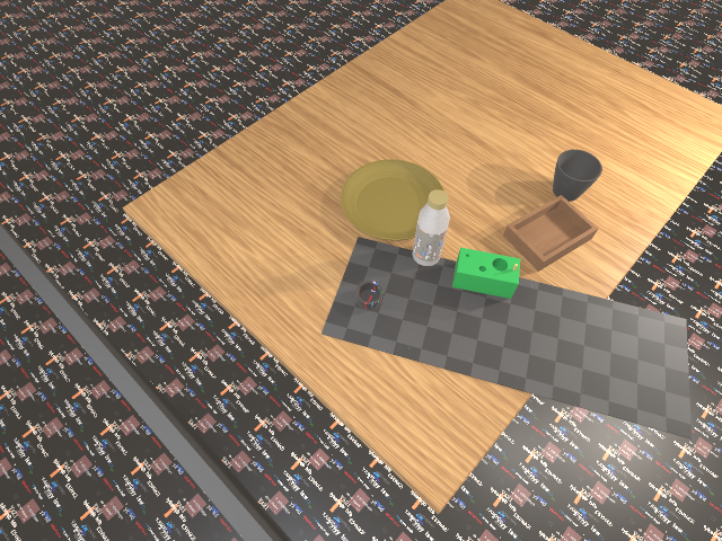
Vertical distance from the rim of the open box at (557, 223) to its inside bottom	2.4 cm
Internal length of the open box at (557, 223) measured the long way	11.8 cm
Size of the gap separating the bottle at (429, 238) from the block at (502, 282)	2.9 cm
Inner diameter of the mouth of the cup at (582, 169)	7.6 cm
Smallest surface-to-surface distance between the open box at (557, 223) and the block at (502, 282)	4.3 cm
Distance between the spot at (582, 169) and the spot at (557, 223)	12.8 cm
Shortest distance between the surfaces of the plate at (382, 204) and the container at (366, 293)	9.1 cm
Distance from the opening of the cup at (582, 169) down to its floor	6.8 cm
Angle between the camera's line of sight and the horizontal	57°
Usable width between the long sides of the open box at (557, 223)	7.8 cm
